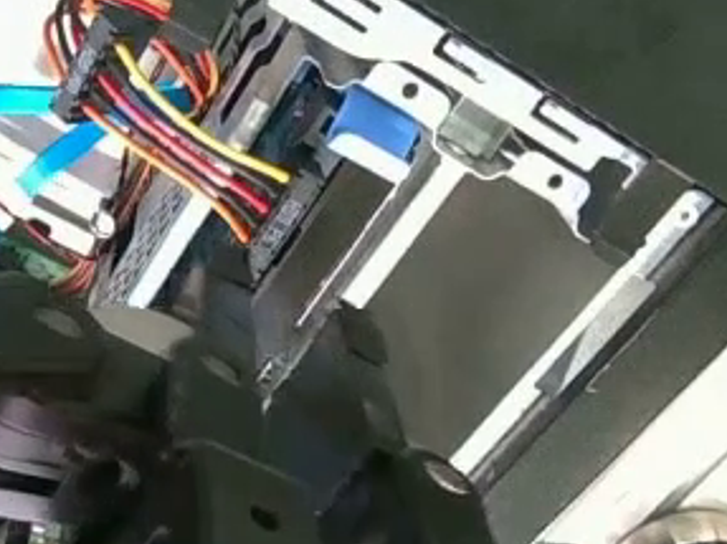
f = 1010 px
Measured from the camera, pixel column 434, row 537 is 10.9 cm away.
From where the picture was taken, pixel column 474, row 302 is about 30.3 cm away.
The vector from pixel column 474, row 302 to pixel column 388, row 327 has a length of 5.4 cm.
In camera coordinates, pixel column 409, row 188 has a depth of 21.5 cm.
Between pixel column 388, row 327 and pixel column 391, row 196, the nearer to the camera turns out to be pixel column 391, row 196.
Pixel column 642, row 418 appears at a camera distance of 22.1 cm.
Seen from the camera, pixel column 262, row 160 lies at a depth of 21.0 cm.
